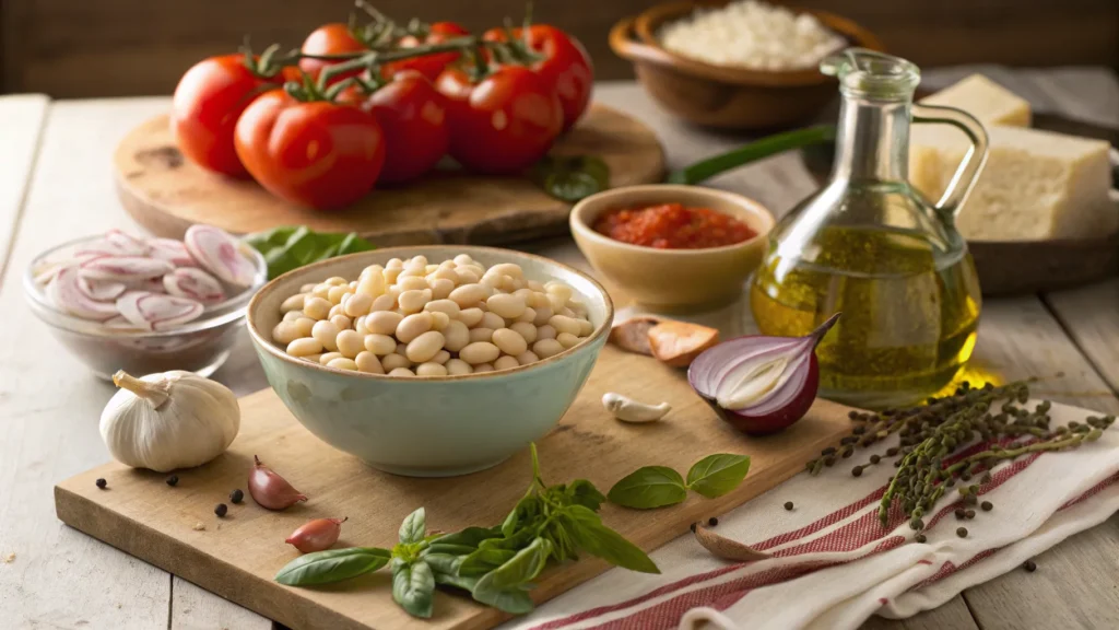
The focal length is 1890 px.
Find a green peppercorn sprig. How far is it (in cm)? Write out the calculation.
Location: (946, 445)
Edge pixels: (810, 473), (1112, 416)
Size in pixels = √((1112 - 810)² + (473 - 416)²) = 307 px
Actual size ≈ 13.3 cm
Distance from the camera = focal length · actual size / size in pixels = 1890 · 13.3 / 307 = 81.9 cm
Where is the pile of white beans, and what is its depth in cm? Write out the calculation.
Location: (431, 318)
Edge pixels: (272, 329), (586, 314)
Size in pixels = √((586 - 272)² + (329 - 314)²) = 314 px
Actual size ≈ 12.8 cm
Distance from the camera = focal length · actual size / size in pixels = 1890 · 12.8 / 314 = 77.0 cm
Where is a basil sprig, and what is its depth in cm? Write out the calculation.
Location: (484, 551)
Edge pixels: (280, 582), (615, 532)
Size in pixels = √((615 - 280)² + (582 - 532)²) = 339 px
Actual size ≈ 12.7 cm
Distance from the camera = focal length · actual size / size in pixels = 1890 · 12.7 / 339 = 70.8 cm
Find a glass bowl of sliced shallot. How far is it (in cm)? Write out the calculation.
Location: (146, 300)
Edge pixels: (28, 302), (266, 281)
Size in pixels = √((266 - 28)² + (302 - 281)²) = 239 px
Actual size ≈ 10.8 cm
Distance from the camera = focal length · actual size / size in pixels = 1890 · 10.8 / 239 = 85.4 cm
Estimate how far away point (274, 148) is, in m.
1.031
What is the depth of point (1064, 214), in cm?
98.6
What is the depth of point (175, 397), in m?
0.776
